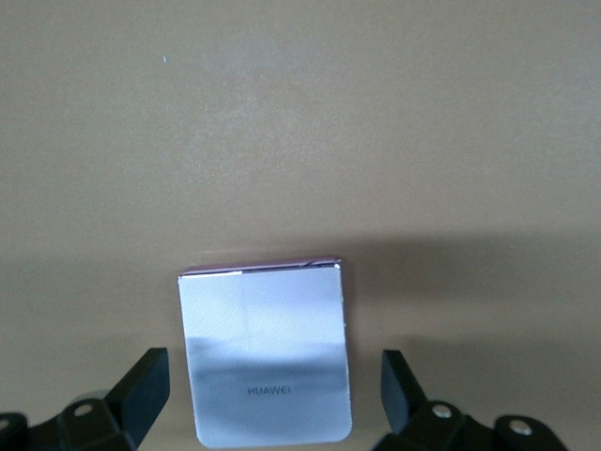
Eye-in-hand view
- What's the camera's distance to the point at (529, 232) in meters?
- 0.17 m
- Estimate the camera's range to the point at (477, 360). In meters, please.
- 0.18 m
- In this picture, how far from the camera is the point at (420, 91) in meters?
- 0.17 m
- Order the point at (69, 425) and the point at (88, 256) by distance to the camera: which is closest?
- the point at (69, 425)
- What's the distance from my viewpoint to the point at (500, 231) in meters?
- 0.17 m
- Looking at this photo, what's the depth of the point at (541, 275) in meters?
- 0.17 m
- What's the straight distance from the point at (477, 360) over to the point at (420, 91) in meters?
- 0.13 m
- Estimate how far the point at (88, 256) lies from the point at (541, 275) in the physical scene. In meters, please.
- 0.22 m
